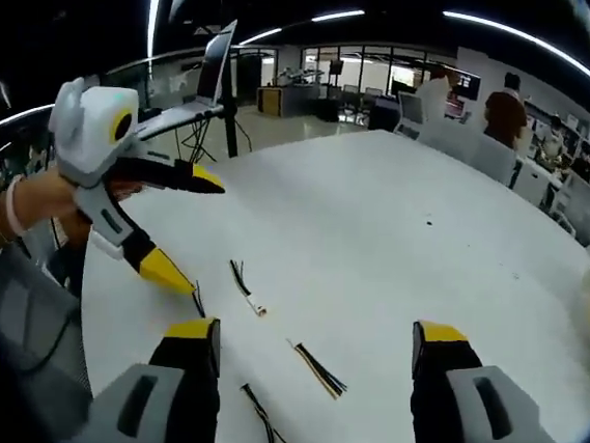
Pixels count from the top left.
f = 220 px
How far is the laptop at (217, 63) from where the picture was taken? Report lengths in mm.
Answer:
Maybe 458 mm.
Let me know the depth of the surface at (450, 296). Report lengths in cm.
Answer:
Its depth is about 23.1 cm.
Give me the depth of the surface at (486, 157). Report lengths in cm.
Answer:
The camera is 61.5 cm from the surface at (486, 157).
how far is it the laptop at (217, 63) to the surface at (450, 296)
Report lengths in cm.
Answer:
About 72.1 cm.
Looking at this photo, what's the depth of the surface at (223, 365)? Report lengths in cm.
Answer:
Somewhere near 17.6 cm.
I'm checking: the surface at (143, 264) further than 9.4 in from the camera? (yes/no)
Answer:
no
